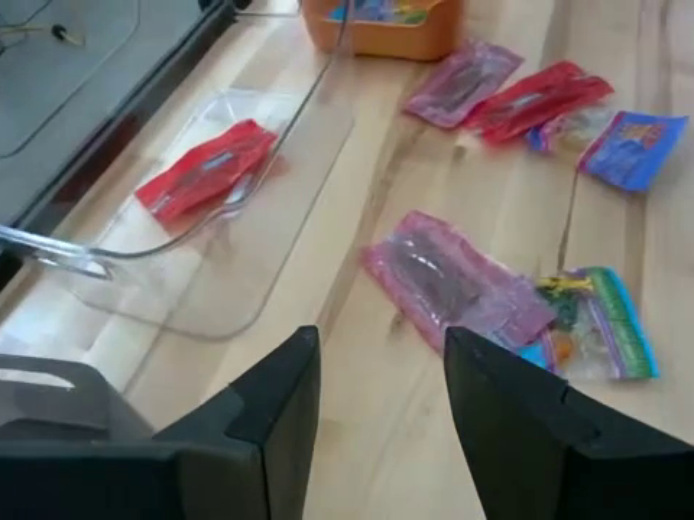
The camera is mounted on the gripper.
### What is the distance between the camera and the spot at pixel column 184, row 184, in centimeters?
The spot at pixel column 184, row 184 sits about 35.1 centimeters away.

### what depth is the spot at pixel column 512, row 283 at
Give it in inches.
10.9 inches, roughly.

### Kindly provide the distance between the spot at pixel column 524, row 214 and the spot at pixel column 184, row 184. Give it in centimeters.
Around 24.4 centimeters.

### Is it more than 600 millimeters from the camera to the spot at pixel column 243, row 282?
no

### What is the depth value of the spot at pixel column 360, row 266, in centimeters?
Approximately 30.3 centimeters.

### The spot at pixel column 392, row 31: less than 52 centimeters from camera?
yes

